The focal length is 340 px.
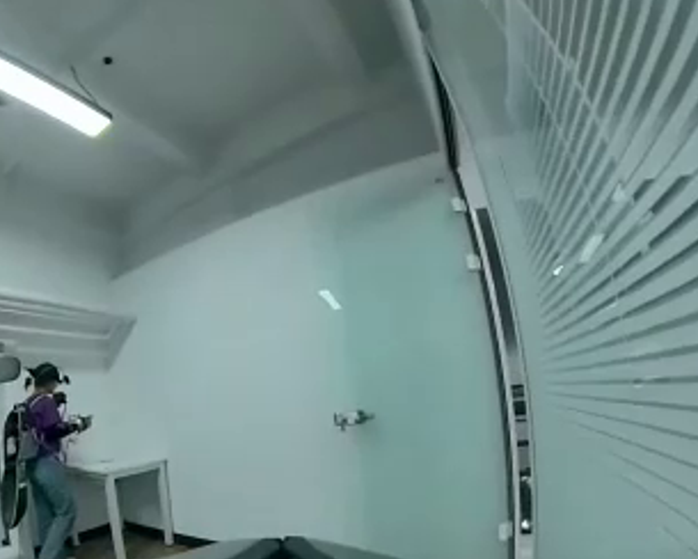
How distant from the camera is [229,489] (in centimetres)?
195.1

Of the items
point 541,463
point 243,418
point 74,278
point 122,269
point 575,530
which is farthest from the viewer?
point 122,269

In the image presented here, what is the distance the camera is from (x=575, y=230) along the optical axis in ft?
1.551

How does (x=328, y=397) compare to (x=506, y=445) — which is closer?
(x=506, y=445)

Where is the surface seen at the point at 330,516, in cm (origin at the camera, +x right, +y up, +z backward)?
(-6.3, -134.4, -167.7)

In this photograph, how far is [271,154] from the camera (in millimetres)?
2539

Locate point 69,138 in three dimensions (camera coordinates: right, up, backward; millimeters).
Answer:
(-2079, 1242, -2194)

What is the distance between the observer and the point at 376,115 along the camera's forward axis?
2.314 m

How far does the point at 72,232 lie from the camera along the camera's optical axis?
262.1cm

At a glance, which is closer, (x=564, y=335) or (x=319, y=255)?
(x=564, y=335)

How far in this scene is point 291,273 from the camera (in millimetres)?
2172

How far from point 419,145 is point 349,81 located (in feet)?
2.552

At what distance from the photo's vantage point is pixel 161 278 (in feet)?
8.597

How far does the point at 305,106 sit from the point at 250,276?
132.9cm

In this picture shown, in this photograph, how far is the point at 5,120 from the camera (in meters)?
1.768

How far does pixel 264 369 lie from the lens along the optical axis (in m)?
2.079

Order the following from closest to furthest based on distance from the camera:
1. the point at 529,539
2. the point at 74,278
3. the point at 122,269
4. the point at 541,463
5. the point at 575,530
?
1. the point at 575,530
2. the point at 541,463
3. the point at 529,539
4. the point at 74,278
5. the point at 122,269

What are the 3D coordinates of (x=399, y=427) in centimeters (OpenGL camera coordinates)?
(28.4, -75.4, -170.2)

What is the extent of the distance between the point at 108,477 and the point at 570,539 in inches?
98.93

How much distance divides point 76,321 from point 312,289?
2120 mm

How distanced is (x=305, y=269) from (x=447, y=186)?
937 mm

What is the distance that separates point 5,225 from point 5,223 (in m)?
0.022

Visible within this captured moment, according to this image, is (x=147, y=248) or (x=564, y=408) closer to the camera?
(x=564, y=408)
